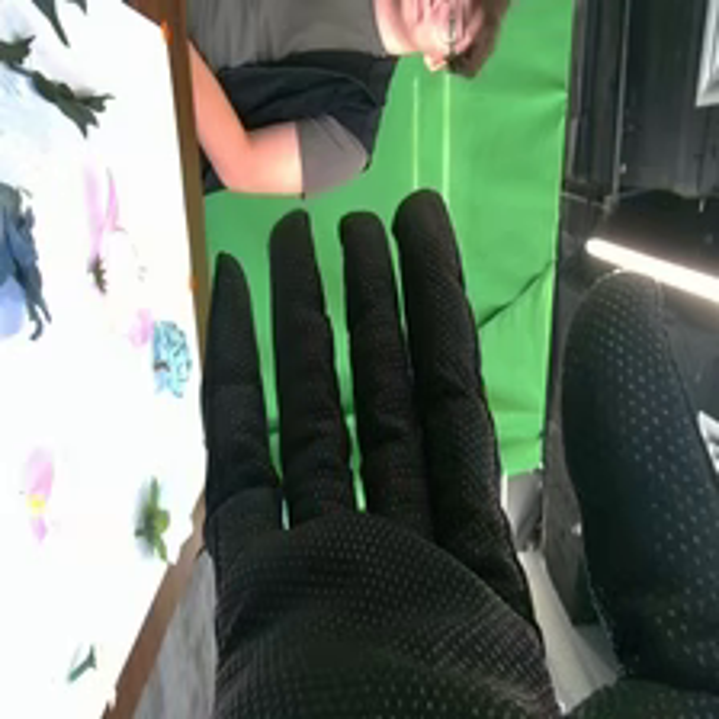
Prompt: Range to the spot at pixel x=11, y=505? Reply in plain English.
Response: I'd estimate 20.2 centimeters.

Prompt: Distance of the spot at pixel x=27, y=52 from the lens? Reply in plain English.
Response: Close to 21.9 centimeters.

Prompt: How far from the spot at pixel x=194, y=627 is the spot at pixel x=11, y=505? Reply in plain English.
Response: Looks like 191.6 centimeters.

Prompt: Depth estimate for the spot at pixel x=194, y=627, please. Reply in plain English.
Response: The depth is 184.2 centimeters.

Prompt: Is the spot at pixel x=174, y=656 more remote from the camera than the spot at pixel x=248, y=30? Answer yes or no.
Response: Yes

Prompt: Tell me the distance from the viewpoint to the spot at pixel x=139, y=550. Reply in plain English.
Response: Roughly 31.3 centimeters from the viewpoint.

